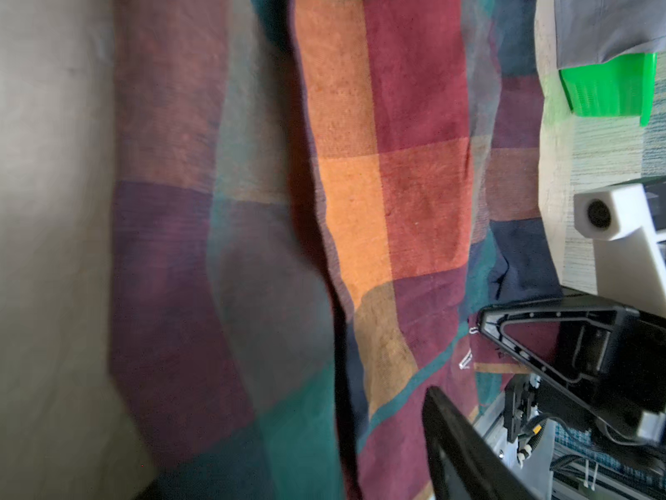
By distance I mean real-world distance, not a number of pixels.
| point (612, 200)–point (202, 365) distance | 0.243 m |
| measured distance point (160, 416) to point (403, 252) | 0.100 m |
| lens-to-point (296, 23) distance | 0.081 m |
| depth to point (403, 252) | 0.123 m |
